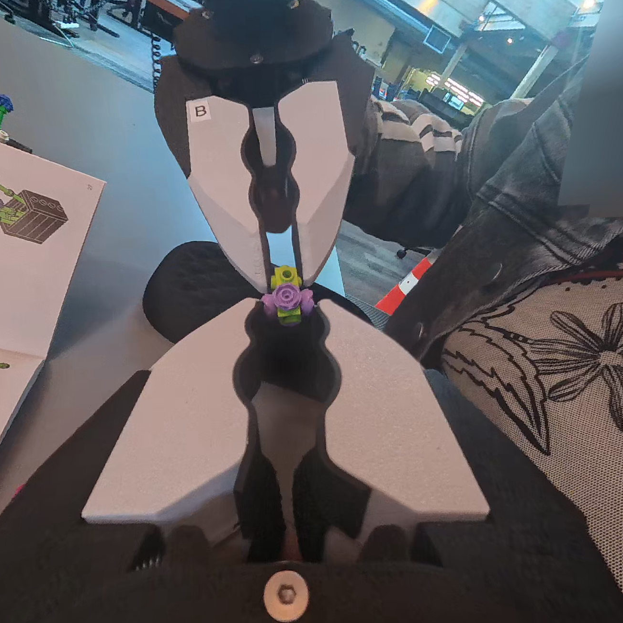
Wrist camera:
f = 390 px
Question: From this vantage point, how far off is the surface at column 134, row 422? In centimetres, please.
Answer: 7.6 centimetres.

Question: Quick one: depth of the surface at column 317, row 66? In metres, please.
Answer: 0.176 metres.

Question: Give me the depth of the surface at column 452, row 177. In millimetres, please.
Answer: 338 millimetres.

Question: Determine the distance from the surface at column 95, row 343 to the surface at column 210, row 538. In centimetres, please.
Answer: 16.9 centimetres.

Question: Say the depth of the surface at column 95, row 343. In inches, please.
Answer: 8.0 inches.

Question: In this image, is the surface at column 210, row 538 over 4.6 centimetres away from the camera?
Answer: Yes.

